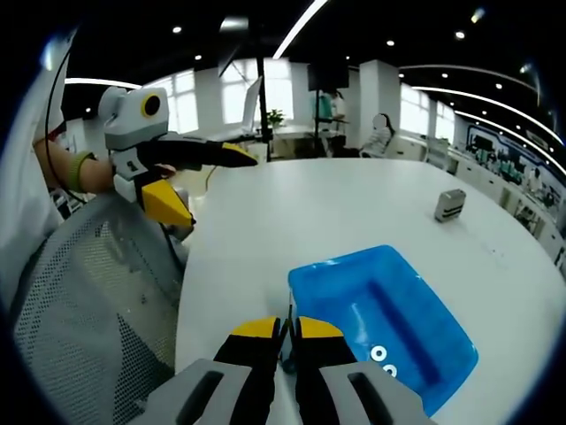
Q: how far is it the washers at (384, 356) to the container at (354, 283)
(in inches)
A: 3.6 in
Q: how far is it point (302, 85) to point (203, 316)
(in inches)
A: 181.5 in
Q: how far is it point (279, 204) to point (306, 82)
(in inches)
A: 173.4 in
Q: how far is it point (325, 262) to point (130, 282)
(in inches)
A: 8.6 in
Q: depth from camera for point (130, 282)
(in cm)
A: 15.2 cm
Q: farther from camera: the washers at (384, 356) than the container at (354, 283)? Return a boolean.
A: false
